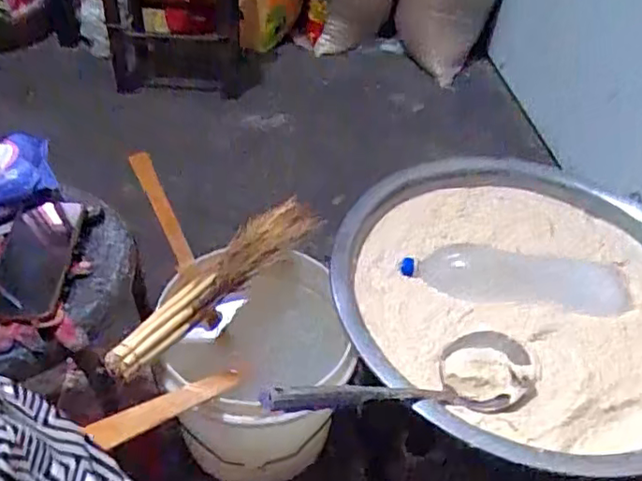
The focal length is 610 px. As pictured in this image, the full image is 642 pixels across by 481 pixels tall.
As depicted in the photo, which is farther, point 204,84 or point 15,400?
point 204,84

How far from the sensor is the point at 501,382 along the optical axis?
0.738 metres

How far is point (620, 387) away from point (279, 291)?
0.451 metres

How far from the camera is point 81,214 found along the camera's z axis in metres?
0.754

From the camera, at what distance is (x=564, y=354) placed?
786 mm

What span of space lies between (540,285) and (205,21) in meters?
1.391

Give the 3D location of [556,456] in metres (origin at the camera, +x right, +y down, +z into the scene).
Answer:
(0.253, 0.231, 0.656)

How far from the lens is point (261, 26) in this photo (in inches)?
81.13

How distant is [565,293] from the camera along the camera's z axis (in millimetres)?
861

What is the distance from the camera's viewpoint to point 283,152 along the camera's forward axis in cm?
160.2

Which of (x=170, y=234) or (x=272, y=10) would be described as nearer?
(x=170, y=234)

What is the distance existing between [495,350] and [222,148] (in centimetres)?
106.0

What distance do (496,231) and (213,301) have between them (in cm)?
44.1

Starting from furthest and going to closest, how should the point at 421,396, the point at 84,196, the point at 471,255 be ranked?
1. the point at 471,255
2. the point at 84,196
3. the point at 421,396

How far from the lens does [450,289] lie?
2.791 ft

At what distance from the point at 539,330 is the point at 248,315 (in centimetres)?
39.1

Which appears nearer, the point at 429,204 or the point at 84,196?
the point at 84,196

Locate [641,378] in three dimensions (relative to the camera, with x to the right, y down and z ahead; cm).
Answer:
(40.5, 17.4, 77.2)

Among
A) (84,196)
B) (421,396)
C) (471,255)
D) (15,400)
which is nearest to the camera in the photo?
(15,400)

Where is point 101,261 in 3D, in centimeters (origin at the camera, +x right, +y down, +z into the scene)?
(-25.7, 2.5, 71.5)

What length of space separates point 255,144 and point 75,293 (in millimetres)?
990

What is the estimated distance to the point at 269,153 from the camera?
5.260 feet

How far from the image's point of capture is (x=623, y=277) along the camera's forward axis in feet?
2.977
